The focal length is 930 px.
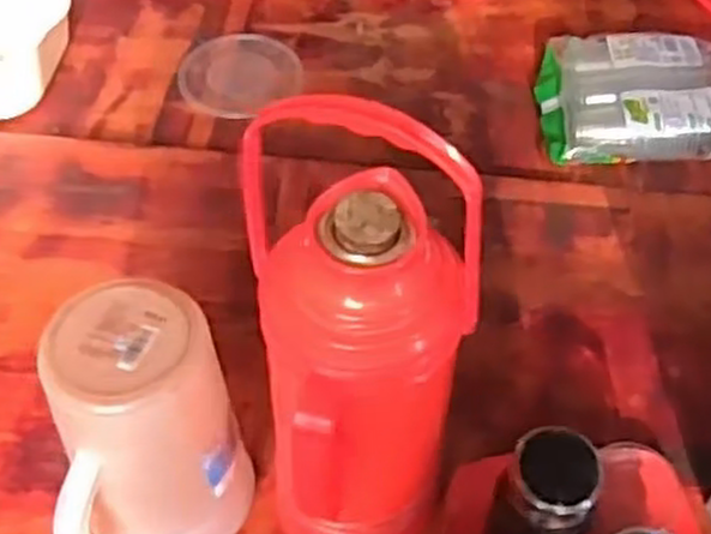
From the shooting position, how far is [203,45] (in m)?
1.170

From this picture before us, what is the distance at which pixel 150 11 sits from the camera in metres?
1.223

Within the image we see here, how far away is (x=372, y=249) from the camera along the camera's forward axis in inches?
20.56

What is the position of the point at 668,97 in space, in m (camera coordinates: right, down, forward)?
(0.357, -0.192, 1.018)

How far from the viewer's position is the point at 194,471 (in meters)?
0.681

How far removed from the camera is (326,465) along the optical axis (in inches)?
23.94

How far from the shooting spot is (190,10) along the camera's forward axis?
1.205 meters

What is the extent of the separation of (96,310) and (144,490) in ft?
0.450

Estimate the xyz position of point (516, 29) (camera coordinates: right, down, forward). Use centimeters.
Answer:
(21.6, -32.1, 121.9)

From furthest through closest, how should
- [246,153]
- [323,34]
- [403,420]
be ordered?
[323,34] → [403,420] → [246,153]

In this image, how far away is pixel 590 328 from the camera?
88.5cm

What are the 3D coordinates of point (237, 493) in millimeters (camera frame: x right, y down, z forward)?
(-92, 180, 776)

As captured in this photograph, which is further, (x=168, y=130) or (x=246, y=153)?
(x=168, y=130)

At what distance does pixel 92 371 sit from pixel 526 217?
51.4 cm

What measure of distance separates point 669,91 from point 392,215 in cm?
62.8

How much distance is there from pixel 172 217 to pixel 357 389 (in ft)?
1.569

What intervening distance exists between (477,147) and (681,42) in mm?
280

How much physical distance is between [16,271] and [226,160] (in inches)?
9.51

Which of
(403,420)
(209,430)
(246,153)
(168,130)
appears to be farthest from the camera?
(168,130)

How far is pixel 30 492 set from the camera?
0.811m

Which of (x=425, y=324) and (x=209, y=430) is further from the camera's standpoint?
(x=209, y=430)

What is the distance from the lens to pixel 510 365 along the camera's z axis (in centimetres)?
86.0

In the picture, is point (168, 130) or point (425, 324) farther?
point (168, 130)
